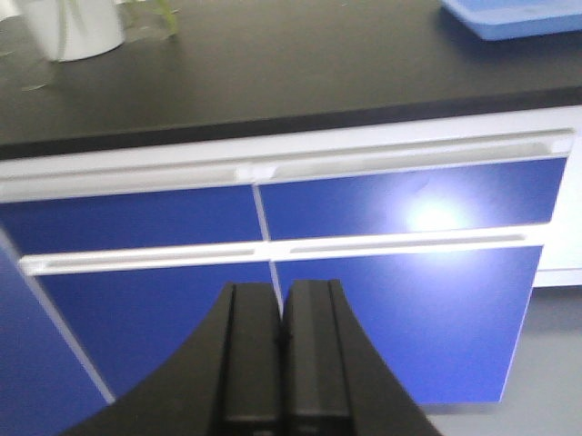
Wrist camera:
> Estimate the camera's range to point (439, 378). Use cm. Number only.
85.1
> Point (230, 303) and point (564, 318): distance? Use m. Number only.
1.390
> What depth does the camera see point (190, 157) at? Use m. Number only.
0.555
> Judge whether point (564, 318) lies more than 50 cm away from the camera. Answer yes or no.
yes
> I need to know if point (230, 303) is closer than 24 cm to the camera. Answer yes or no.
yes
